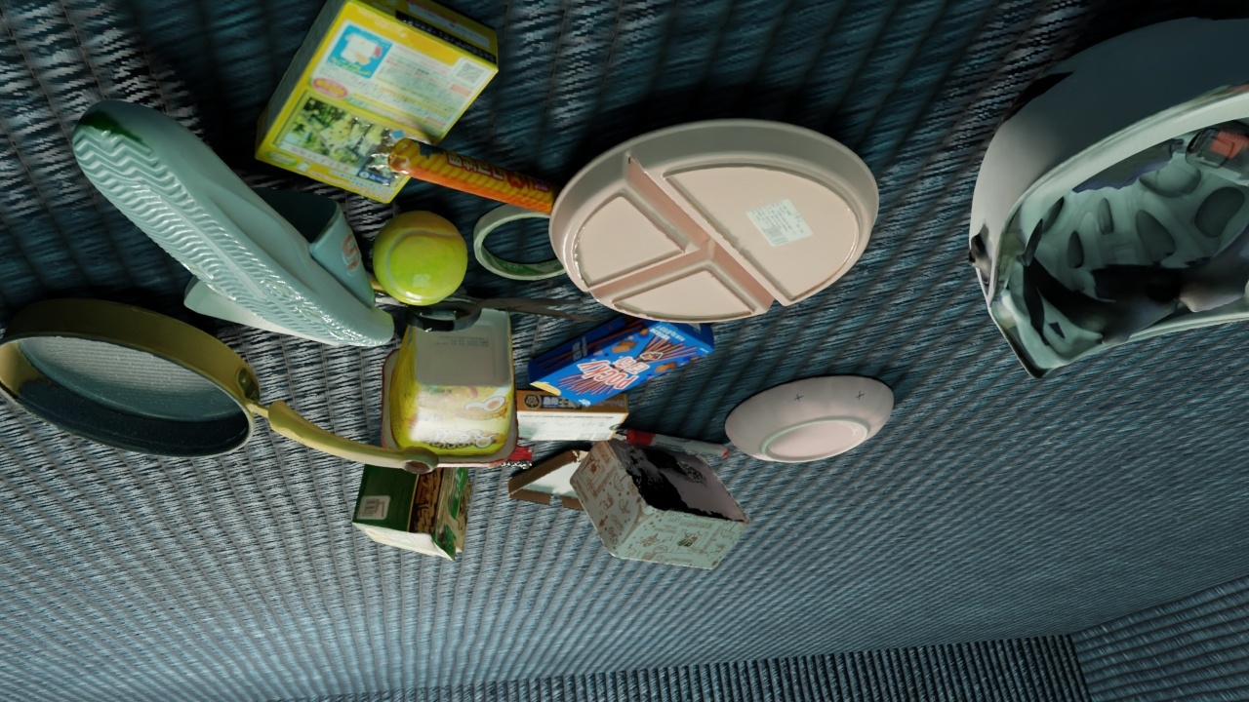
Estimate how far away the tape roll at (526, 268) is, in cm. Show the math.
Opposite edges: (477, 260), (557, 260)
Physical size ≈ 6.0 cm
Apparent size = 557 - 477 = 80 px
Focal length ≈ 900 px
Depth = focal length * physical size / apparent size = 900 * 6.0 / 80 = 67.5 cm
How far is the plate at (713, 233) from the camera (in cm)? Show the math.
Opposite edges: (552, 248), (877, 194)
Physical size ≈ 23.1 cm
Apparent size = sqrt((877 - 552)^2 + (248 - 194)^2) = 329 px
Depth = focal length * physical size / apparent size = 900 * 23.1 / 329 = 63.2 cm
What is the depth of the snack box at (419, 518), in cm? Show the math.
Opposite edges: (353, 514), (467, 514)
Physical size ≈ 12.8 cm
Apparent size = 467 - 353 = 114 px
Depth = focal length * physical size / apparent size = 900 * 12.8 / 114 = 101.1 cm
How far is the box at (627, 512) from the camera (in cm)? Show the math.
Opposite edges: (508, 481), (748, 522)
Physical size ≈ 29.1 cm
Apparent size = sqrt((748 - 508)^2 + (522 - 481)^2) = 243 px
Depth = focal length * physical size / apparent size = 900 * 29.1 / 243 = 107.8 cm
